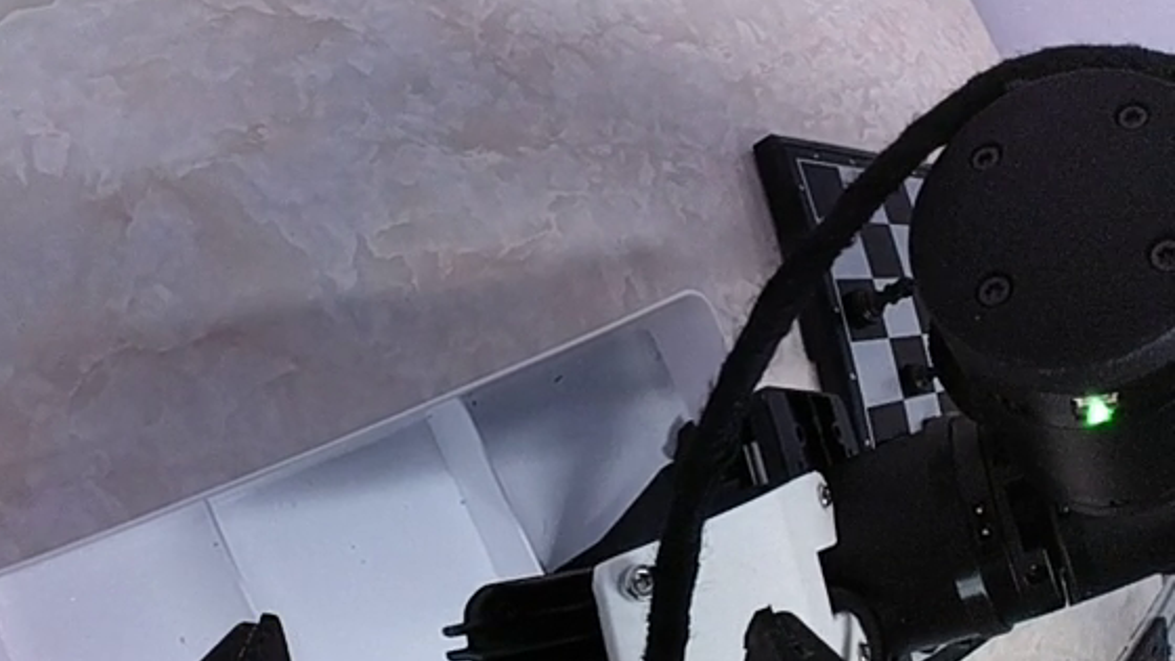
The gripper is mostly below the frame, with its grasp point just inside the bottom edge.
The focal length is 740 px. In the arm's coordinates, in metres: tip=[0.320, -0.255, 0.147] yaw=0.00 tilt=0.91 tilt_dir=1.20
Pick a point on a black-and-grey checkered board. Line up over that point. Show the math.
Black-and-grey checkered board: at (865, 364)
Where the gripper would land: (329, 611)
Error right in the picture: about 0.239 m
Error up in the picture: about 0.096 m
Picture right, in the arm's axes = (cos(yaw), sin(yaw)) = (cos(0.00), sin(0.00)) = (1.000, 0.000)
Picture up, in the arm's axes = (-sin(yaw), cos(yaw)) = (0.000, 1.000)
Move = error right * picture right + error up * picture up = 0.239 * (1.000, 0.000) + 0.096 * (0.000, 1.000) = (0.239, 0.096) m
Target = tip + move = (0.320, -0.255) + (0.239, 0.096) = (0.559, -0.159) m
Length of the move = sqrt(0.239^2 + 0.096^2) = 0.258 m
Lined up to begin with (within 0.02 m)? 0.258 >= 0.02, so no
